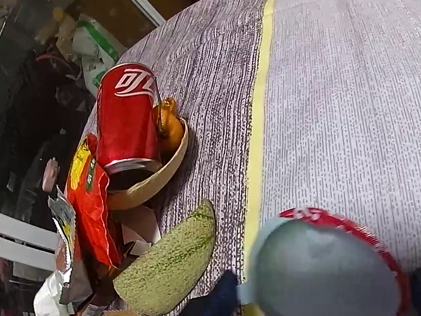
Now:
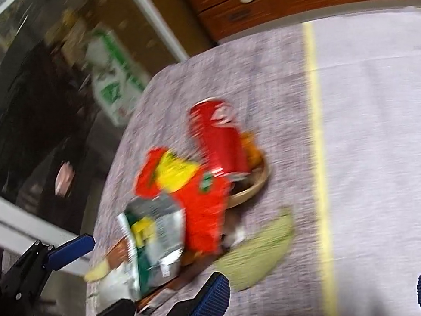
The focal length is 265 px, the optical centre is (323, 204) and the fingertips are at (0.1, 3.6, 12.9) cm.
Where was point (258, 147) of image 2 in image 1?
[188, 118]
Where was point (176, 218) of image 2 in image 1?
[72, 224]
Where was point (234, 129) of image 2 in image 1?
[142, 98]
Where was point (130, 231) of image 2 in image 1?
[64, 235]
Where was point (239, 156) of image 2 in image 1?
[142, 134]
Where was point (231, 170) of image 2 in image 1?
[126, 156]
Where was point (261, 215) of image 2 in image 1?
[178, 215]
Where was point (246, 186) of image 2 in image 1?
[147, 176]
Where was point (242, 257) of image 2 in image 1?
[139, 278]
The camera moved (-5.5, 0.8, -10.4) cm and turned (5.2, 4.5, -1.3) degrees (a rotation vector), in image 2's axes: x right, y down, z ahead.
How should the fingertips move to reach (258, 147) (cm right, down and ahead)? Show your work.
Match in image 1: (188, 118)
Lens distortion: too large to triangulate
Depth by eye ≈ 30.3 cm
Right of the camera ≈ -7.8 cm
Down from the camera ≈ -6.9 cm
From the fingertips = (right, down, depth) - fingertips = (-7.8, -6.9, 30.3) - (0.1, 3.6, 12.9) = (-7.9, -10.5, 17.4) cm
Between the fingers? no
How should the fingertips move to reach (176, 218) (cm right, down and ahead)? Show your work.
Match in image 1: (72, 224)
Lens distortion: too large to triangulate
Depth by eye ≈ 21.3 cm
Right of the camera ≈ -13.3 cm
Down from the camera ≈ 1.2 cm
From the fingertips = (right, down, depth) - fingertips = (-13.3, 1.2, 21.3) - (0.1, 3.6, 12.9) = (-13.4, -2.4, 8.4) cm
Between the fingers? no
